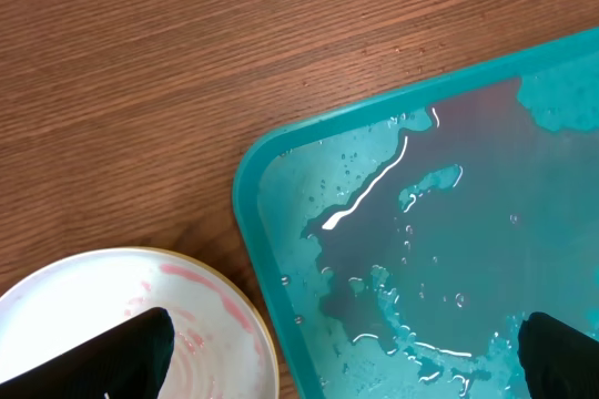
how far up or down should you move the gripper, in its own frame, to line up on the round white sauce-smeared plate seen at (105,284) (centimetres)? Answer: down 7.8
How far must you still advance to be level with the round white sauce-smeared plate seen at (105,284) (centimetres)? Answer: 11.2
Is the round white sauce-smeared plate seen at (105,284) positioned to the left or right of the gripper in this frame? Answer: left
